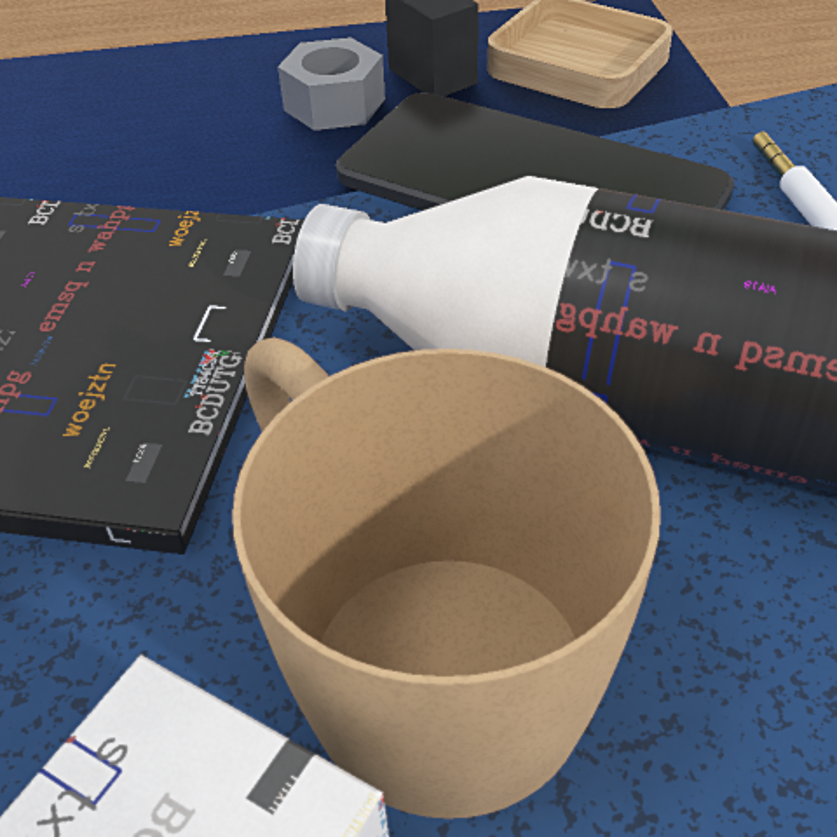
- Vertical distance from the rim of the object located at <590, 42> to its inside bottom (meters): 0.011
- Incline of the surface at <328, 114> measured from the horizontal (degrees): 90
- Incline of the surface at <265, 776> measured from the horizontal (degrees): 0
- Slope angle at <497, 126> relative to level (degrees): 0
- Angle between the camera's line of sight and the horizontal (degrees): 47
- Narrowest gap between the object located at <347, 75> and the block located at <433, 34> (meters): 0.016
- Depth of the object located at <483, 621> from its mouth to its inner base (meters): 0.068
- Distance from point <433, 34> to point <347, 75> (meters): 0.040
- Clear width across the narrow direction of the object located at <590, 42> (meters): 0.056
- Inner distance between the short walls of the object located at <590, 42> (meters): 0.063
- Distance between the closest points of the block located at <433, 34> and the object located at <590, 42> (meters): 0.009
